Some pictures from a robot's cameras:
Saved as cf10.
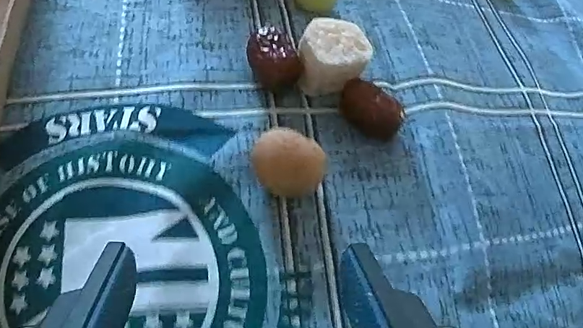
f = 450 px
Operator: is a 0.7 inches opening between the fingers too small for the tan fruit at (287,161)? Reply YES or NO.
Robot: YES.
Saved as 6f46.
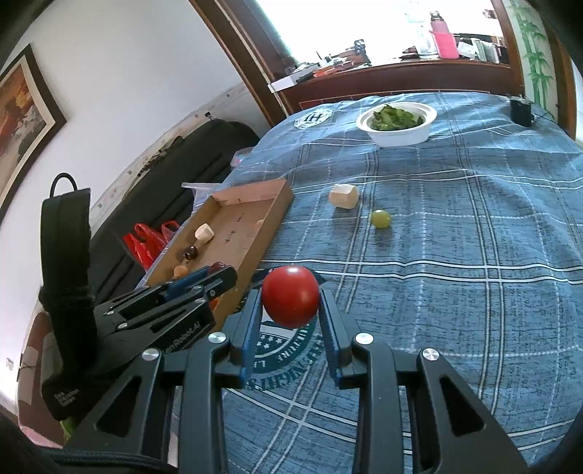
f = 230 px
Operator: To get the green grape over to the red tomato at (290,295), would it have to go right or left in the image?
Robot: left
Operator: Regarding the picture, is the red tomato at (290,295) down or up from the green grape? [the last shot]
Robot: down
